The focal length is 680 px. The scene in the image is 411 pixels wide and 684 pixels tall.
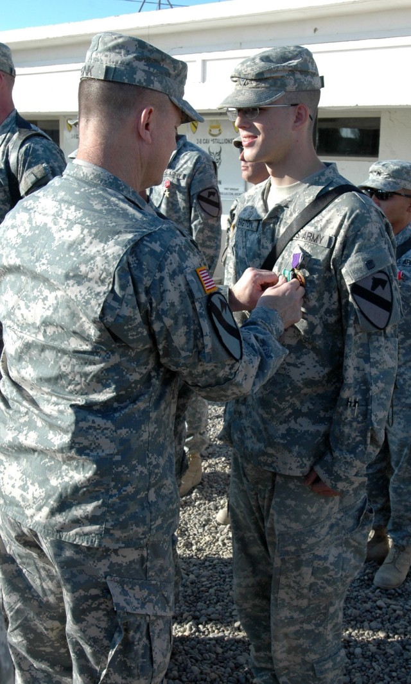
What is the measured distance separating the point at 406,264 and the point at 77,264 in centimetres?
232

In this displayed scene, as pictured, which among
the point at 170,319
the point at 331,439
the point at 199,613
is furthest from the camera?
the point at 199,613

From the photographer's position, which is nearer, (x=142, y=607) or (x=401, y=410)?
(x=142, y=607)

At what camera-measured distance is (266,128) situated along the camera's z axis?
2424mm

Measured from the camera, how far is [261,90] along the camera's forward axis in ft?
7.87

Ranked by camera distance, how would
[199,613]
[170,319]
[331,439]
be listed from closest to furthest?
[170,319]
[331,439]
[199,613]

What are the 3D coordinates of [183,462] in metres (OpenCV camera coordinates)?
(-0.09, 0.48, 2.70)

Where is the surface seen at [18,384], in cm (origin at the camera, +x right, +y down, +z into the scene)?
(-54, 12, 198)

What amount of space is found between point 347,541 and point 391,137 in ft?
25.0

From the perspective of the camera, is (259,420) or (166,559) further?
(259,420)

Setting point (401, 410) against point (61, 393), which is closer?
point (61, 393)

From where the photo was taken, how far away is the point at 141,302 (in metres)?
1.73

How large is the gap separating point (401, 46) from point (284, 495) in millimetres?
7396

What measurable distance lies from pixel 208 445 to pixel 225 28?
741 cm

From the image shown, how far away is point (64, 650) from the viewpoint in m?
2.05

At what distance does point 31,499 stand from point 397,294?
136 cm

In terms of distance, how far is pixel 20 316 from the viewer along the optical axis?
1.89 metres

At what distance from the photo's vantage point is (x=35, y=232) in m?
1.85

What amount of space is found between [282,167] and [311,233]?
0.33 m

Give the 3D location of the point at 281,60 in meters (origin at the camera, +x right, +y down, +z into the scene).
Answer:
(0.27, -1.00, 2.40)

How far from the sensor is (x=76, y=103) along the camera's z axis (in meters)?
12.6

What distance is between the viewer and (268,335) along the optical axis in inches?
79.7

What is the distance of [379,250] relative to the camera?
224cm
